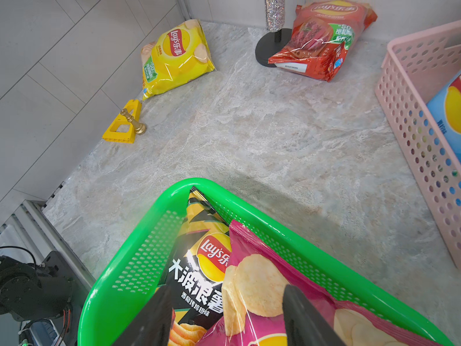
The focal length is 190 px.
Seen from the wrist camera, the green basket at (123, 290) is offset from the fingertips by 15.9 centimetres left.
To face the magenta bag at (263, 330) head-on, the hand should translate 3.0 centimetres right and 9.1 centimetres down.
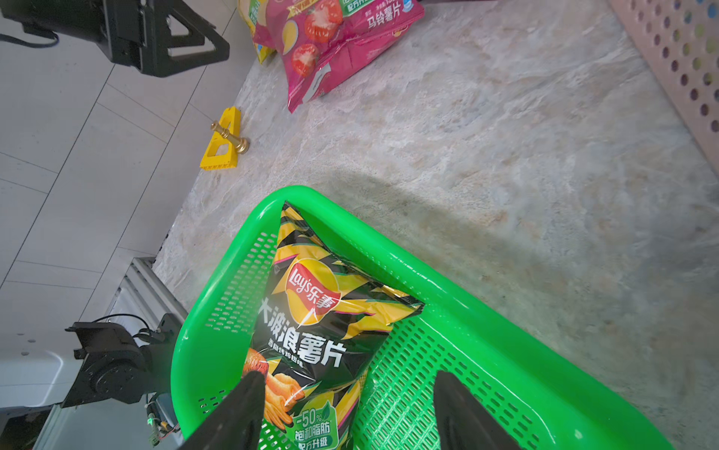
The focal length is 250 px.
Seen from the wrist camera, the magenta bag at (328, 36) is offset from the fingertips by 3.2 centimetres left.
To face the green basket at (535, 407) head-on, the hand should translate 15.4 centimetres right and 12.2 centimetres down.
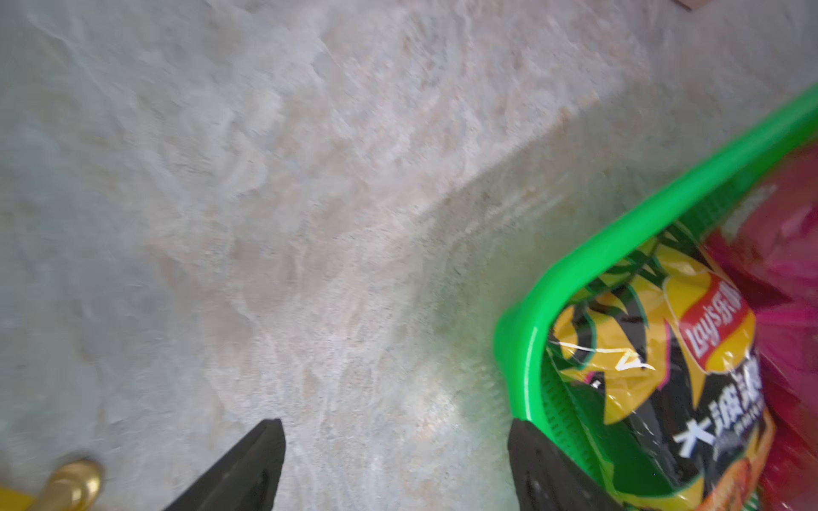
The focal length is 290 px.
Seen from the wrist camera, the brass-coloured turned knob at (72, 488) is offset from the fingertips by 20.2 centimetres left.
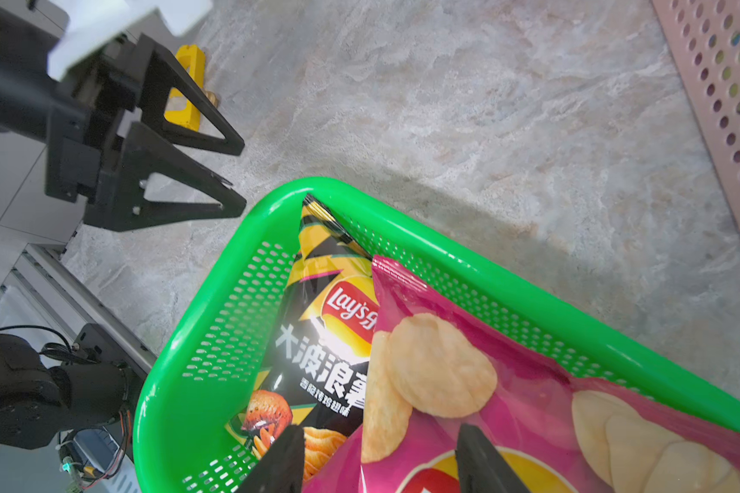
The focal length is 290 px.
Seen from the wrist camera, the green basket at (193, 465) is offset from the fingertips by 16.0 centimetres left.
